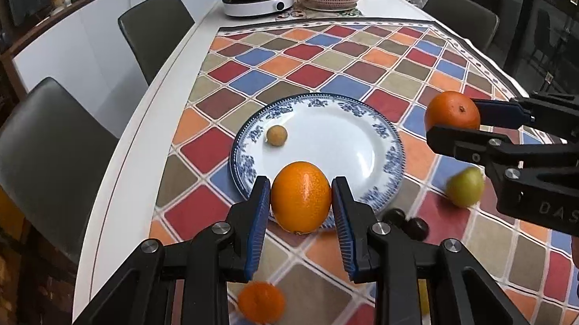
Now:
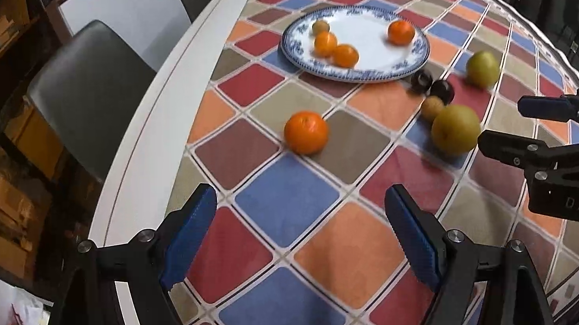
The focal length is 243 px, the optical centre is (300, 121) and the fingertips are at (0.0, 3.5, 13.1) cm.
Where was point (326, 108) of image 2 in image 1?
[282, 261]
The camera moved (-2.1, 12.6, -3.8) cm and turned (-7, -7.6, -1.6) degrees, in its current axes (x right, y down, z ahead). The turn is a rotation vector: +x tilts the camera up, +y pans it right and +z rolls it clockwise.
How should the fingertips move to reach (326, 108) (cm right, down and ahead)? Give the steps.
Match in image 1: (282, 261)
Lens distortion: too large to triangulate
Depth ~ 26.5 cm
Right of the camera = (x - centre x) * depth / focal length = (326 - 300) * 26.5 / 243 = 2.8 cm
Down from the camera = (y - centre y) * depth / focal length = (108 - 121) * 26.5 / 243 = -1.4 cm
From the fingertips = (right, down, depth) - fingertips = (2.8, -1.4, 26.5) - (0.0, 3.5, 13.1) = (2.8, -4.9, 13.4) cm
Is that point where the fingertips would close? no
